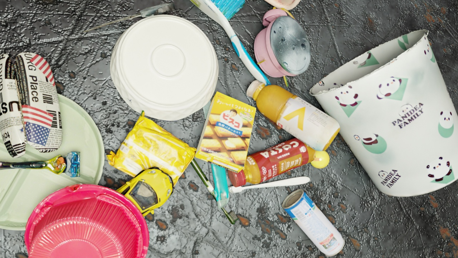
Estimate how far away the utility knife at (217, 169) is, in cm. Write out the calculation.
Opposite edges: (209, 101), (223, 207)
True span parallel to the image plane ≈ 20.6 cm
Apparent span = √((223 - 209)² + (207 - 101)²) = 107 px
Focal length ≈ 330 px
Depth = focal length · true span / apparent span = 330 · 20.6 / 107 = 63.5 cm
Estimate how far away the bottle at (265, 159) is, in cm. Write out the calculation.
Opposite edges: (231, 182), (312, 148)
True span parallel to the image plane ≈ 17.2 cm
Apparent span = √((312 - 231)² + (182 - 148)²) = 88 px
Depth = focal length · true span / apparent span = 330 · 17.2 / 88 = 64.5 cm
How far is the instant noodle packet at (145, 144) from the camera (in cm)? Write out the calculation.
Opposite edges: (126, 136), (181, 175)
True span parallel to the image plane ≈ 12.0 cm
Apparent span = √((181 - 126)² + (175 - 136)²) = 67 px
Depth = focal length · true span / apparent span = 330 · 12.0 / 67 = 59.1 cm
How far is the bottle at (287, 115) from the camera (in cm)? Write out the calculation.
Opposite edges: (249, 85), (333, 140)
True span parallel to the image plane ≈ 19.4 cm
Apparent span = √((333 - 249)² + (140 - 85)²) = 100 px
Depth = focal length · true span / apparent span = 330 · 19.4 / 100 = 64.0 cm
